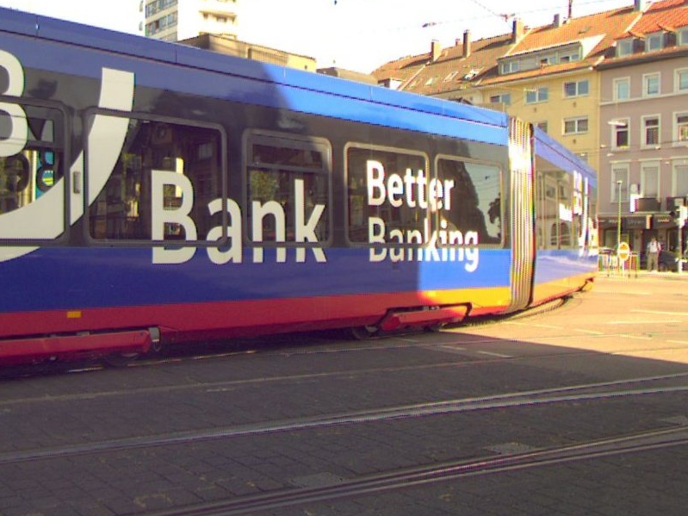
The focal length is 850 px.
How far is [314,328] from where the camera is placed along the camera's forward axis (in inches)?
479

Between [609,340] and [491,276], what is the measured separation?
226 centimetres

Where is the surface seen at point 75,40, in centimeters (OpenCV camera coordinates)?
(-251, -197, 759)

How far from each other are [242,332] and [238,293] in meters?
1.98

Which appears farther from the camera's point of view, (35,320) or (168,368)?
(168,368)

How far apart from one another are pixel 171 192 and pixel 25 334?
2.13 meters

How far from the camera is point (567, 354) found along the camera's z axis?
10.4 metres

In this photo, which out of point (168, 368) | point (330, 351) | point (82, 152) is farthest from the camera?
point (330, 351)

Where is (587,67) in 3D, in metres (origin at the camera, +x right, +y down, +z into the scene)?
(17.86, -13.86, 68.48)

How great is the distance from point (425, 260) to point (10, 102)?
22.0 feet

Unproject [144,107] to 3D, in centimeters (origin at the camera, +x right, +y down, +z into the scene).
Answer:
(-200, -145, 827)

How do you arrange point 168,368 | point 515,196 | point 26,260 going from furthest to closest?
point 515,196 > point 168,368 > point 26,260

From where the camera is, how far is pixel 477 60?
78.3 meters

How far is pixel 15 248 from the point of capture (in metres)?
7.08

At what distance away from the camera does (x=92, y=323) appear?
25.8ft

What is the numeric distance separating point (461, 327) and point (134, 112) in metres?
6.47

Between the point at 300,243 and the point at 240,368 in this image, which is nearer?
the point at 240,368

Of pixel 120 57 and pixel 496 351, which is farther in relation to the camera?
pixel 496 351

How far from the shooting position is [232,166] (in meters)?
9.32

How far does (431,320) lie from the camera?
13.5 meters

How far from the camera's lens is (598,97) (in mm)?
67781

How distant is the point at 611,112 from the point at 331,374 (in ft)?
206

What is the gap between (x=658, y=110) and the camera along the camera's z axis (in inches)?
2540
